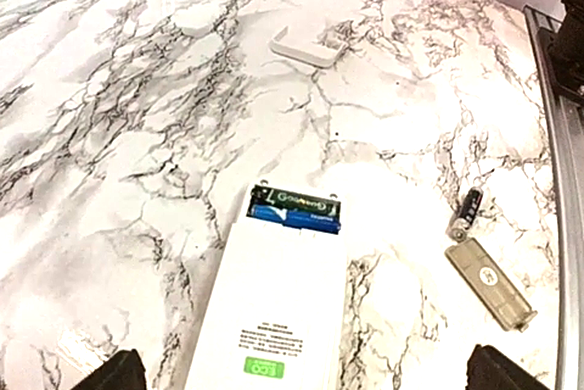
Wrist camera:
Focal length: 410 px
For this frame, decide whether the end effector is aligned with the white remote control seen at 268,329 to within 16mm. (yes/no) No
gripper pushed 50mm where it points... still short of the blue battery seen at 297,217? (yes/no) Yes
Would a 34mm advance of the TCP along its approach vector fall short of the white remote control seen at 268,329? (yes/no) Yes
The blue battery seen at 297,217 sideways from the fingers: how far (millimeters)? Left by 4mm
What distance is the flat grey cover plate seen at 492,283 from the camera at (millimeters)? 197mm
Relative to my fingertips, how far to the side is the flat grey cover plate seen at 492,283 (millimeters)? Right by 99mm
